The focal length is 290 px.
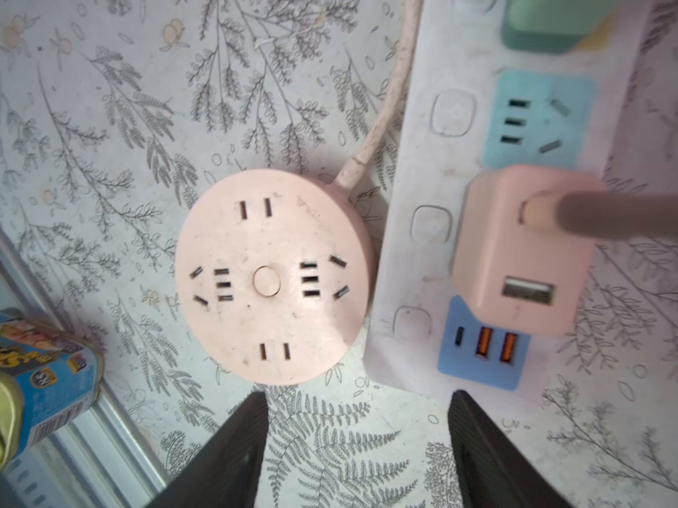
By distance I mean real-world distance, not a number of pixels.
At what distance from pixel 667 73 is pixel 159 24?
0.833ft

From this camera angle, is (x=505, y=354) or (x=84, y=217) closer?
(x=505, y=354)

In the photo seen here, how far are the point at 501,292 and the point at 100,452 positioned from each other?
0.973ft

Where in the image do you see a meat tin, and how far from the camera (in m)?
(21,383), 0.170 m

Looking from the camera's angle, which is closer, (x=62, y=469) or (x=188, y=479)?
(x=188, y=479)

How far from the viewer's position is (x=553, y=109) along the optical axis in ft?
0.328

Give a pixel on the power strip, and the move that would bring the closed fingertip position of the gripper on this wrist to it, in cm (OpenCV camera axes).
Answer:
(422,175), offset (2.9, -7.9, 2.0)

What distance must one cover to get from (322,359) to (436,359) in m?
0.053

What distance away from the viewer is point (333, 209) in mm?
127

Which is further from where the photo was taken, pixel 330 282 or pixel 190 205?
pixel 190 205

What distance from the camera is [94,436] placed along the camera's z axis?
22.6 cm

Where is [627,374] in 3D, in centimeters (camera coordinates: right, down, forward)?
(14.3, 5.6, 13.3)

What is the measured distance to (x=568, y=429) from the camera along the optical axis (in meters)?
0.143

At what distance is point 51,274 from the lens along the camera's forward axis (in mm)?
213

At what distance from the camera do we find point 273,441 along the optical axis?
18.9 centimetres

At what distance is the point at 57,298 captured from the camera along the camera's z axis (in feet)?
0.706

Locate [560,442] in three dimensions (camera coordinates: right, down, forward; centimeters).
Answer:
(11.8, 9.4, 14.5)

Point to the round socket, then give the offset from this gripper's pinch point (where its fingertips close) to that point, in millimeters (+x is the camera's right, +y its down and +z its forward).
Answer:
(272, 277), offset (-37, -38, 45)

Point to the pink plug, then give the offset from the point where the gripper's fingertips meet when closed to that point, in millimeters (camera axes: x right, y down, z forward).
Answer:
(523,255), offset (41, -48, -27)

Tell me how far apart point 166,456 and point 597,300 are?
28.4 cm

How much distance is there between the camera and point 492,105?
105mm
